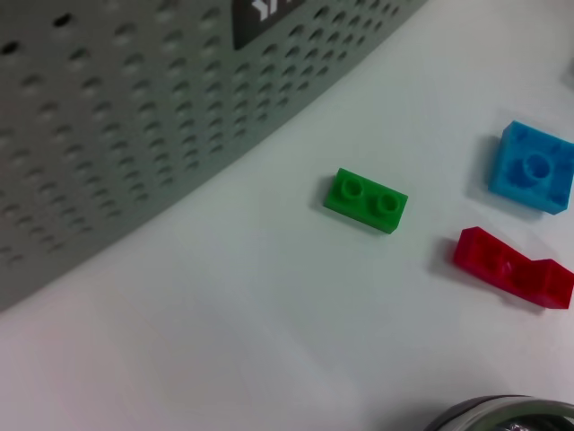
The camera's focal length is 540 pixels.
* **the bin wall seen at (134, 135) depth (from camera) (cm):** 14.4
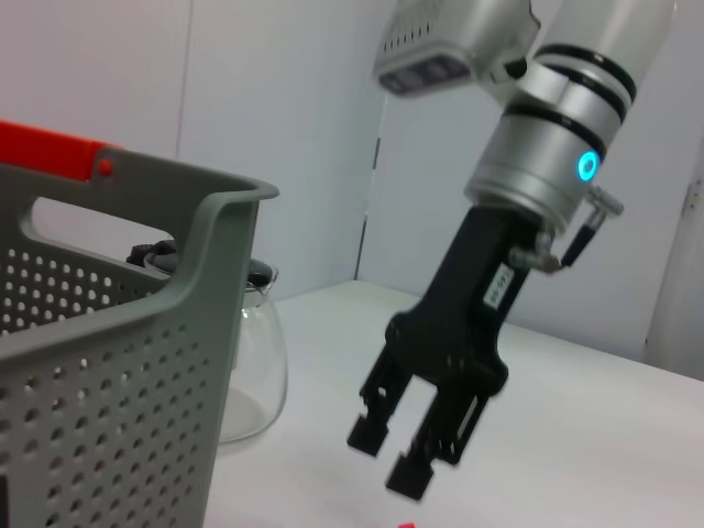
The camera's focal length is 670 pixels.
* **the blank pale walls seen at (275, 99) depth (from camera) (cm):** 71.9
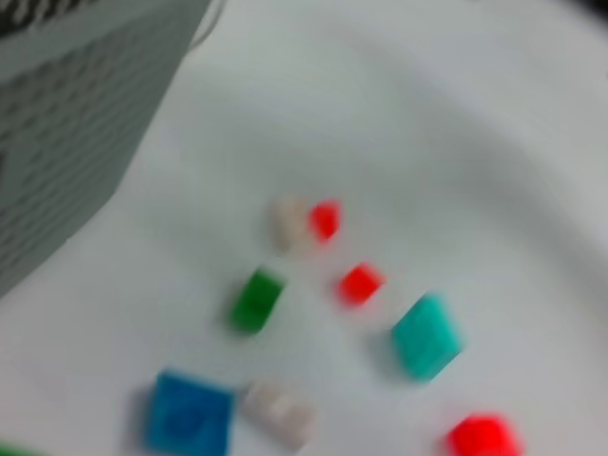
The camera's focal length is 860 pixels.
* **the teal block seen at (425, 335) depth (from camera) (cm):** 41.6
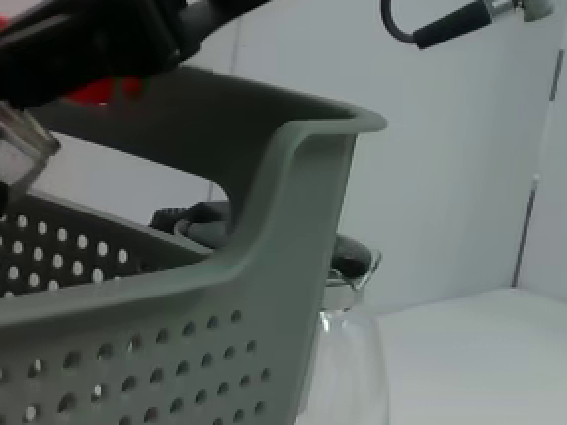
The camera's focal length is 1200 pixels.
* **point (28, 248) depth (from camera) (cm):** 47.9
